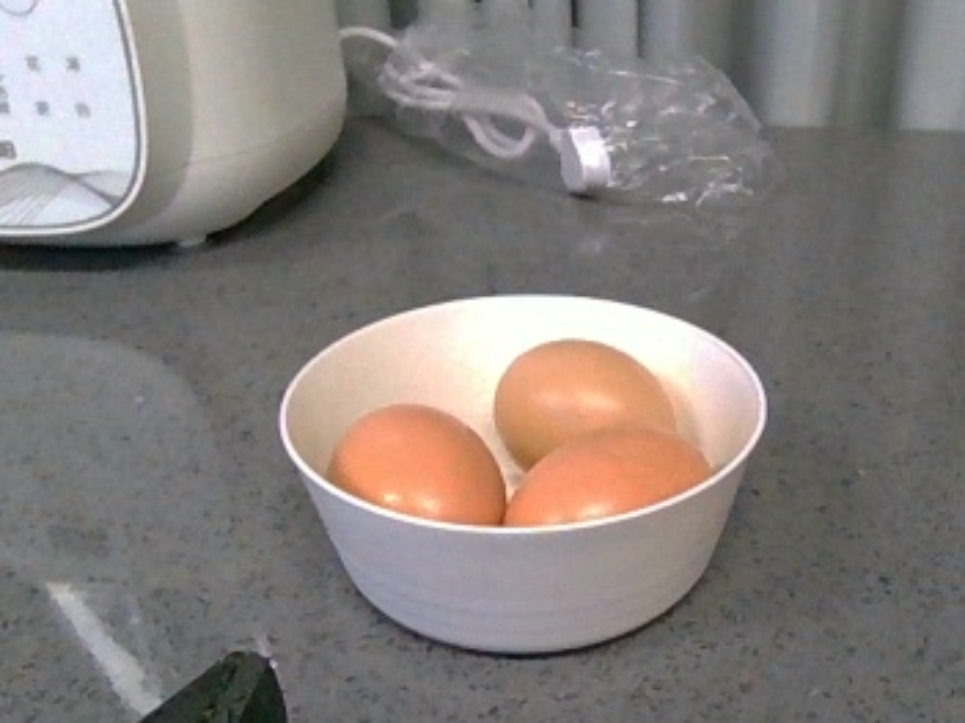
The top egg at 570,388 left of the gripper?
Yes
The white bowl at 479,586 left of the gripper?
Yes
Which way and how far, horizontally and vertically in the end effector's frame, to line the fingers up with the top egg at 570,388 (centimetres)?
Left 2.1 centimetres / down 6.1 centimetres
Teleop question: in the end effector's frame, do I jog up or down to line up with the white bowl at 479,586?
Down
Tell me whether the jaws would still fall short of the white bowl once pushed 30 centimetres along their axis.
No
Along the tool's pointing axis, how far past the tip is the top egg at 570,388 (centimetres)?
17.9 centimetres
